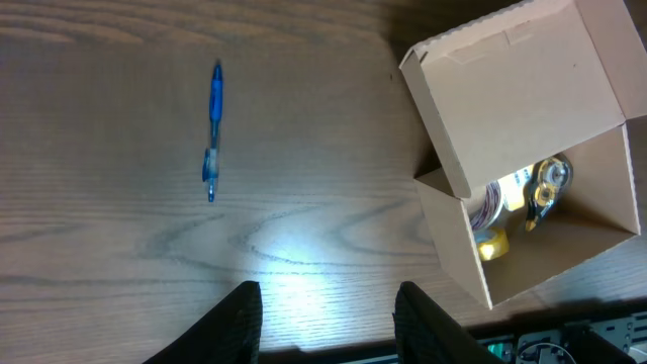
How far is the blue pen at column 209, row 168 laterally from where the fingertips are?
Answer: 12 cm left
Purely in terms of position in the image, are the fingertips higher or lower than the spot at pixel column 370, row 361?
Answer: higher
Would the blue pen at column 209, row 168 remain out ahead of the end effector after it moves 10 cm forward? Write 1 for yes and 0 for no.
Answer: 1
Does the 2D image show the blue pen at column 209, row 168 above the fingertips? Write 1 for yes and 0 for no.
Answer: 1
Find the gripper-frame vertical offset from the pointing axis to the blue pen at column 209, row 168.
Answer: 7 cm down
